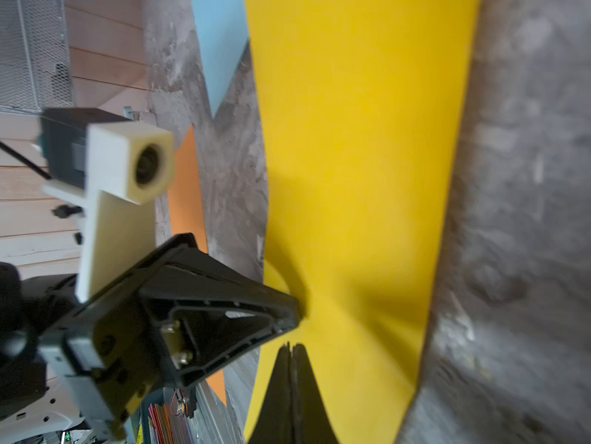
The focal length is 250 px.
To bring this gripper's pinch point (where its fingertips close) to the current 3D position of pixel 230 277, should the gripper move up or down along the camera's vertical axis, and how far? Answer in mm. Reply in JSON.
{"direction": "up", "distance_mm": 22}

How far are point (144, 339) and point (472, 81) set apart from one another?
16.9cm

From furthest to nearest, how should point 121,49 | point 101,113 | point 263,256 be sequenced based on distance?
point 121,49 > point 263,256 > point 101,113

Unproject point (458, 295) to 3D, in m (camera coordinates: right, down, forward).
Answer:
(0.049, 0.021, 0.076)

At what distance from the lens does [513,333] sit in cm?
6.6

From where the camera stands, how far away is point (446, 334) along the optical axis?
0.262ft

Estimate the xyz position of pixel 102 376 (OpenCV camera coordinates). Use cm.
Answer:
(-8.6, 6.4, 11.1)

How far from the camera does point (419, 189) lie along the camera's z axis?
0.263ft

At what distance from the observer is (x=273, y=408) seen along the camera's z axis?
0.217 ft

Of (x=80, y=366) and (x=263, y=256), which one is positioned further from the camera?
(x=263, y=256)

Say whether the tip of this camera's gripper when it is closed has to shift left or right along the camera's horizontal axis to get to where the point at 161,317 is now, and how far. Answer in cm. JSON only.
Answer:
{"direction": "left", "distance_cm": 6.8}

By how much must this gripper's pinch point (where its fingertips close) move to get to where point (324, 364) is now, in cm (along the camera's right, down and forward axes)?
(1.5, 1.9, 3.4)

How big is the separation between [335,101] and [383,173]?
0.03 metres

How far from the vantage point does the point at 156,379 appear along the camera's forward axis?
13.7cm

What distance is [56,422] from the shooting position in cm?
31.3

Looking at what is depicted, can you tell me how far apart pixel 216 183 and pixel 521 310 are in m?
0.23

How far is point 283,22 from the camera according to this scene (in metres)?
0.12

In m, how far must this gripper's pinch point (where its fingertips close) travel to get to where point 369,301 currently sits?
0.04

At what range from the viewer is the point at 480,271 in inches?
2.77

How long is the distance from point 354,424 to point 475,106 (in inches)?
5.08

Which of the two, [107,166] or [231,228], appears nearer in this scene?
[107,166]

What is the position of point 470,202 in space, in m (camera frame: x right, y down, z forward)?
(0.050, -0.005, 0.071)

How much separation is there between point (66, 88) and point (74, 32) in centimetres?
15.1

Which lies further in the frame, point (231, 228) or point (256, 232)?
point (231, 228)

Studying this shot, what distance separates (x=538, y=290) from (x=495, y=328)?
1.5cm

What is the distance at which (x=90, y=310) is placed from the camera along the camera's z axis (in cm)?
11.2

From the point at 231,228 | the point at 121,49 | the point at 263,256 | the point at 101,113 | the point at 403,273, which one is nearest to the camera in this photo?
the point at 403,273
